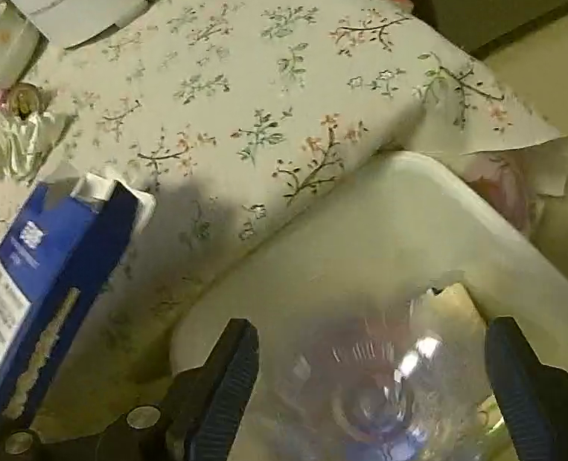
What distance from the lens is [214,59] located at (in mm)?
342

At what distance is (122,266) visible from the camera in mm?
281

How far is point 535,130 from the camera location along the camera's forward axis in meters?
0.26

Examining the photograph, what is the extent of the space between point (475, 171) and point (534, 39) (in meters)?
0.45

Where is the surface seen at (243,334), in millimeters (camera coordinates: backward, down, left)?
(-113, 26, 11)

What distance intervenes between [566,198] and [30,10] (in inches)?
25.92

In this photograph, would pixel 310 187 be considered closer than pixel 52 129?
Yes

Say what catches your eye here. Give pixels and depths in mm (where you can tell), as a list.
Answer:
- clear plastic bottle [378,424]
- white bin [549,281]: 218 mm

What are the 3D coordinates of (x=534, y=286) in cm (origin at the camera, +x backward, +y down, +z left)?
(-23.1, 3.4, -14.0)

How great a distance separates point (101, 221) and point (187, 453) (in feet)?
0.44

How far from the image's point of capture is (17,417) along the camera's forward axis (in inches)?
6.48

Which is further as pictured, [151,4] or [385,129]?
[151,4]

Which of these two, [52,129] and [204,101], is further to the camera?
[52,129]

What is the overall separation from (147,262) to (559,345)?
255 mm

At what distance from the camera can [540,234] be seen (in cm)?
46.9

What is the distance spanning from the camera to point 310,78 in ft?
0.93

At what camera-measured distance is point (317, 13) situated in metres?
0.32

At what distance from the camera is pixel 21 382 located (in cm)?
16.7
